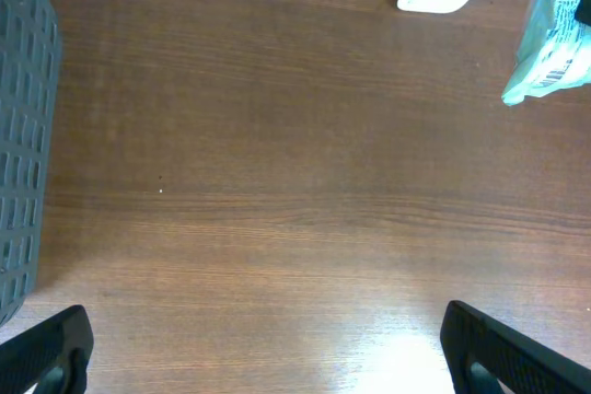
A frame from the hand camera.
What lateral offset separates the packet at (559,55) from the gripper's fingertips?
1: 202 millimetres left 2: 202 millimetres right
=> 2
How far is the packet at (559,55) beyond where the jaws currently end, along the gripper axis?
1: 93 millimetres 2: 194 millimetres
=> 2
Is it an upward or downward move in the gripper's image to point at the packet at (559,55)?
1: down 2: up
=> 2
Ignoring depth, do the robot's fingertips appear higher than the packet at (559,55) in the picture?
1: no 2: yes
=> 1
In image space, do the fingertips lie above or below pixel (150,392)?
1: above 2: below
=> 1
